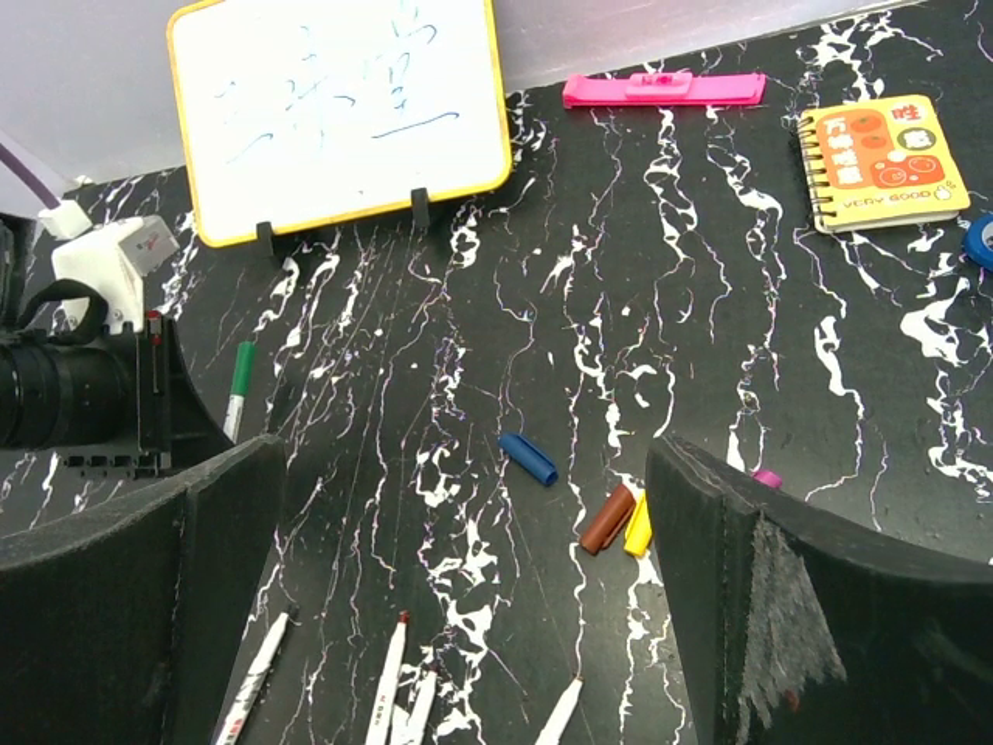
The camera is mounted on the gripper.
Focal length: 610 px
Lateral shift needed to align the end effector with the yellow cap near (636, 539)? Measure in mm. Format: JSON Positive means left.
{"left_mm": -84}
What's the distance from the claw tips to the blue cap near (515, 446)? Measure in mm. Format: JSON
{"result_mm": 230}
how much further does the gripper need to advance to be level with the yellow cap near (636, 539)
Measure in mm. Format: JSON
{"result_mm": 59}
